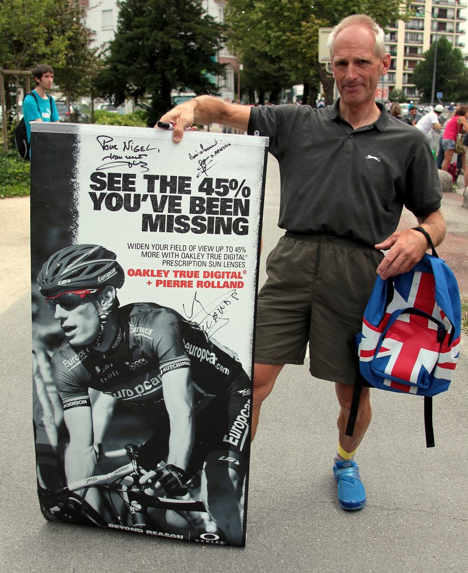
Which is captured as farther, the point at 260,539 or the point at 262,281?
the point at 262,281

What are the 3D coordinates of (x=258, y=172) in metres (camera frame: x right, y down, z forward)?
(0.08, -0.39, 2.24)

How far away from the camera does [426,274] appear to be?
2518 mm

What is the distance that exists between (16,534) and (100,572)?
0.45 m

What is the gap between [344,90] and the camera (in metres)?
2.59

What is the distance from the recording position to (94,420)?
8.10 ft

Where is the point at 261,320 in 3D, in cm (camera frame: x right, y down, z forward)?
(11, 14, 272)

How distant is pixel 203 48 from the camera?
140 feet

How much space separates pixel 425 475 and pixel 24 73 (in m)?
12.4

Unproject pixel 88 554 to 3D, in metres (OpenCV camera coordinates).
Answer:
(-0.56, 1.04, 2.53)

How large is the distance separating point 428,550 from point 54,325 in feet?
5.72

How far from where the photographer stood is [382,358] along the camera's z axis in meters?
2.55

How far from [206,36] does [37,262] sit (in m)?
43.4

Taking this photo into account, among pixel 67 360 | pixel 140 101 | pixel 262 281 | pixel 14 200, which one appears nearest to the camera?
pixel 67 360

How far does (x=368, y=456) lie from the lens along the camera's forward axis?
339 cm

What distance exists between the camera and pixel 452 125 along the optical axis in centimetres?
1423

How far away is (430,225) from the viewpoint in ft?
8.48

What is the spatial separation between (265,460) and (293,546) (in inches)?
28.0

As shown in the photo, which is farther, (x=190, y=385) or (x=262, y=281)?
(x=262, y=281)

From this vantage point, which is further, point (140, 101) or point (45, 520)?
point (140, 101)

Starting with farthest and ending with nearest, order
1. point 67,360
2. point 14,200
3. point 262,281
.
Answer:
1. point 14,200
2. point 262,281
3. point 67,360

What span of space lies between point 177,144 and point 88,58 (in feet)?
83.8

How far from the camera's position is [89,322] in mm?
2367
